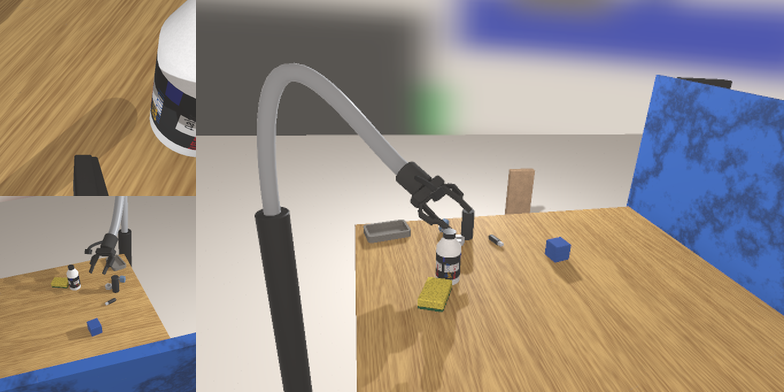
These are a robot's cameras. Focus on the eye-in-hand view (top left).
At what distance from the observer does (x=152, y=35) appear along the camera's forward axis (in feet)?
0.751

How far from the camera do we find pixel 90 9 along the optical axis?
270 mm

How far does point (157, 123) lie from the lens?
15.6 centimetres

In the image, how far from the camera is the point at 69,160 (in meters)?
0.171

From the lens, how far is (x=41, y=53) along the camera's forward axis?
242 millimetres

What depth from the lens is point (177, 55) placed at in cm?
9.5

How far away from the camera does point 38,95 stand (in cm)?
20.9
